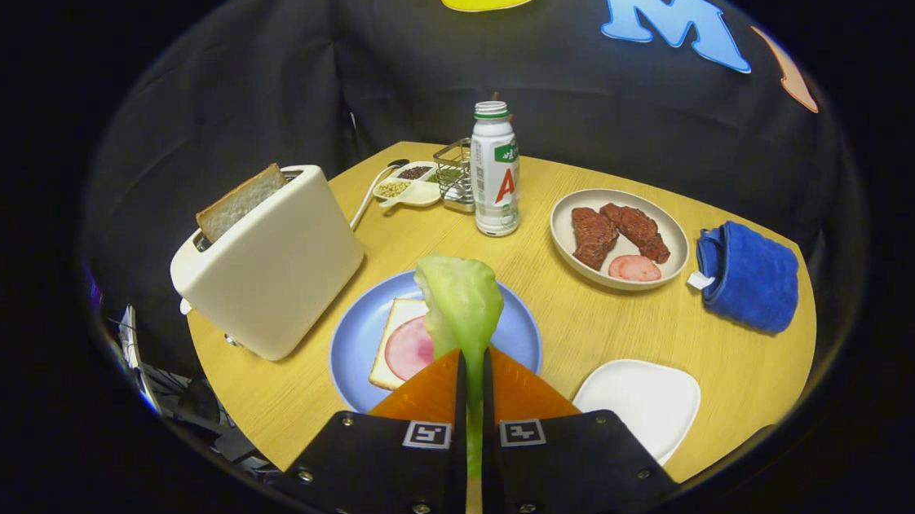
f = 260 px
* **greater camera distance (the blue plate, the white bottle):** the white bottle
* **greater camera distance (the cream toaster, the empty white tray):** the cream toaster
* **greater camera distance (the bread slice, the lettuce leaf):** the bread slice
* **width across the white bottle:** 5.9 centimetres
